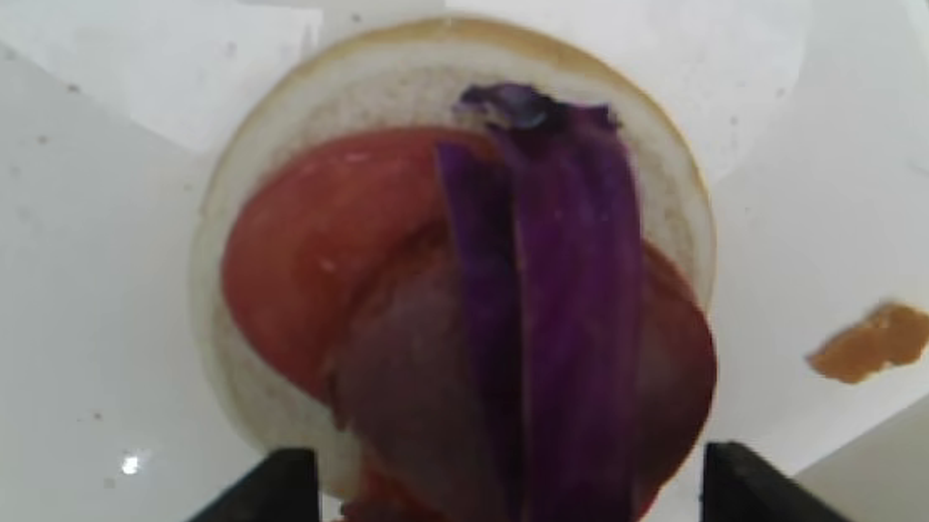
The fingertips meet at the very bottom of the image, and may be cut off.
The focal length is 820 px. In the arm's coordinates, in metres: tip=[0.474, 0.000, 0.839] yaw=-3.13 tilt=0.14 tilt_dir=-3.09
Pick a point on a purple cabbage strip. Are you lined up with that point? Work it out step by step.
Purple cabbage strip: pixel (562, 420)
Spot straight below the gripper: (513, 505)
Offset right in the image ≈ 0.005 m
Offset up in the image ≈ 0.019 m
Image right, in the arm's axes = (cos(yaw), sin(yaw)) = (cos(-3.13), sin(-3.13)) = (-1.000, -0.012)
Image up, in the arm's axes = (-sin(yaw), cos(yaw)) = (0.012, -1.000)
Move = offset right * image right + offset up * image up = 0.005 * (-1.000, -0.012) + 0.019 * (0.012, -1.000) = (-0.005, -0.019) m
Target = tip + move = (0.474, 0.000) + (-0.005, -0.019) = (0.469, -0.019) m
Distance to move = sqrt((-0.005)^2 + (-0.019)^2) = 0.01965 m
Lined up (within 0.02 m)? 0.01965 < 0.02, so yes
